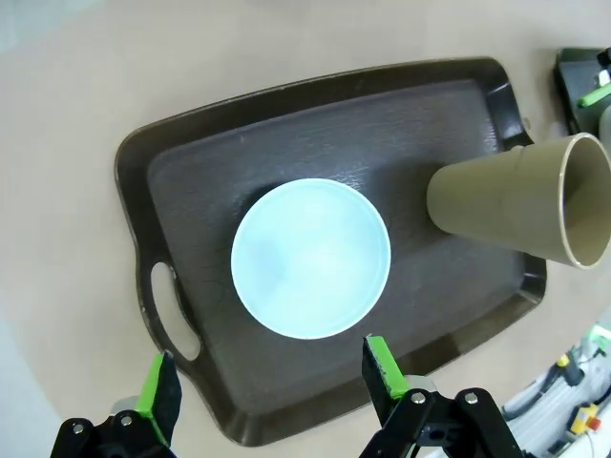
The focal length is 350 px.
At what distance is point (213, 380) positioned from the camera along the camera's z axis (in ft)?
0.911

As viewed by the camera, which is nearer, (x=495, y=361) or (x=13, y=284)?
(x=13, y=284)

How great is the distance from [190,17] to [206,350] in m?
0.292

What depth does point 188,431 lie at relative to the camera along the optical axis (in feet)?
0.943

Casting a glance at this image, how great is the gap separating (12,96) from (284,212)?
0.909ft

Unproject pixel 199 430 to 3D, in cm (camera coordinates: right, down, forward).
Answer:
(-9.5, 18.8, 29.0)

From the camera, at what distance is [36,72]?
0.736 feet

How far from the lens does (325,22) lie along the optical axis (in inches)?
10.96

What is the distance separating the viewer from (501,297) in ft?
1.144

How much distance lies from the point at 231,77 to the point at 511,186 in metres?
0.230

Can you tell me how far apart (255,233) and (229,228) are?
4.7 centimetres

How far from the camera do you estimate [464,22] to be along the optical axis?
31.1 cm

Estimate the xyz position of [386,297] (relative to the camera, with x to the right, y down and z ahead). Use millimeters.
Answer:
(82, 57, 312)

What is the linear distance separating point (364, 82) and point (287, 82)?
6.5cm

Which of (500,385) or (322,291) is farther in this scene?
(500,385)

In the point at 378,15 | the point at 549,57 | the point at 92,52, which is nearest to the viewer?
the point at 92,52

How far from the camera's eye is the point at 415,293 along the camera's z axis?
0.319m

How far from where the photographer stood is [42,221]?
0.793ft

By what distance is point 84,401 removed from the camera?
10.34 inches

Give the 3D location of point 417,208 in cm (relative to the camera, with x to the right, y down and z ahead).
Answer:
(11.2, -2.6, 31.0)

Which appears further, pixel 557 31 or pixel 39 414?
pixel 557 31

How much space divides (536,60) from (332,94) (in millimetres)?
316

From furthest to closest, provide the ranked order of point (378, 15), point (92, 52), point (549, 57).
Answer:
point (549, 57)
point (378, 15)
point (92, 52)
